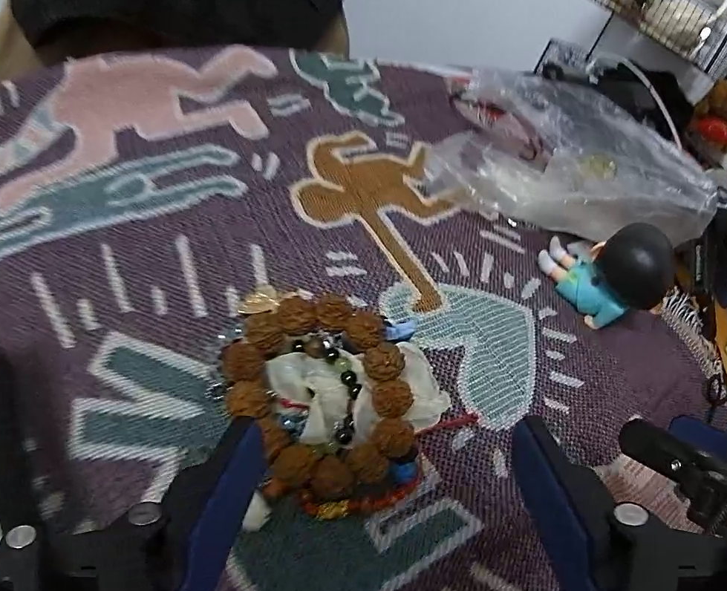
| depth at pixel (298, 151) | 35.4 centimetres |
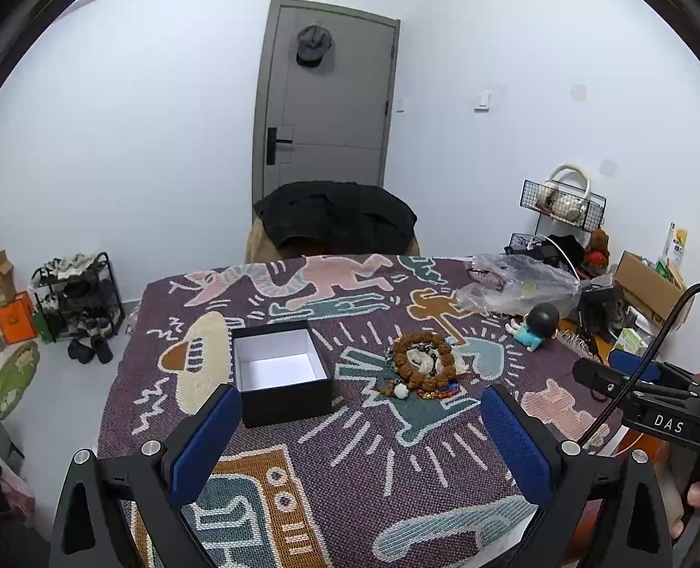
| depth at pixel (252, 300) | 52.4 centimetres |
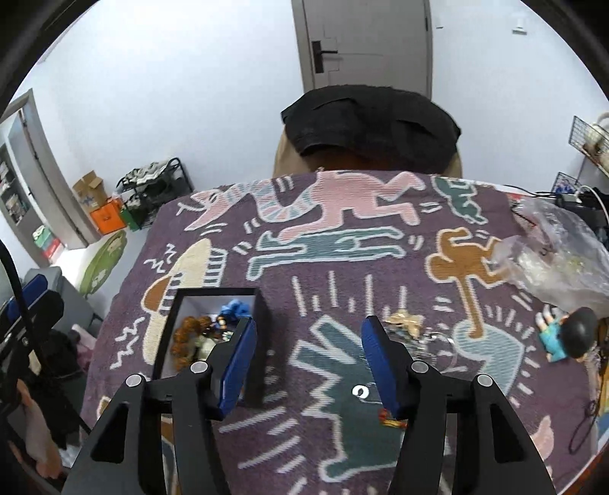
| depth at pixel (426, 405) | 5.5 centimetres |
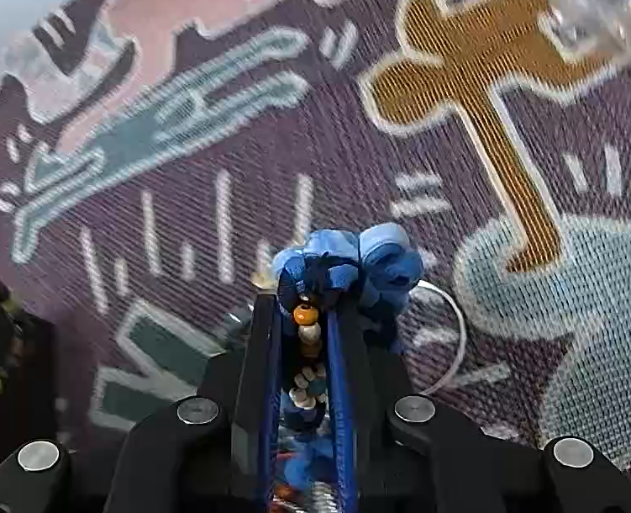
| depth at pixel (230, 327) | 23.2 centimetres |
